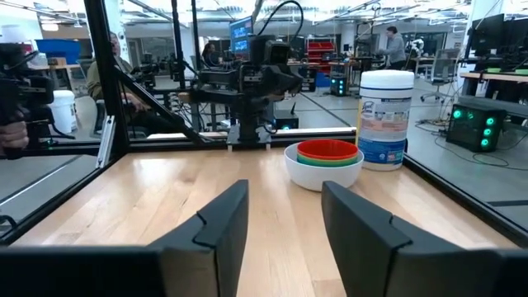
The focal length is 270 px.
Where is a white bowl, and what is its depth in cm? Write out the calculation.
Pixel: (308, 176)
Edge pixels: (286, 165), (358, 173)
Size in the image = √((358 − 286)² + (173 − 165)²) = 72 px
Physical size ≈ 14.0 cm
Distance from the camera = focal length × physical size / size in the image = 270 × 14.0 / 72 = 52.5 cm
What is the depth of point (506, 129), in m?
3.30
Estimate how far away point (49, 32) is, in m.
4.02
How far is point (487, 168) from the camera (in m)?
2.71
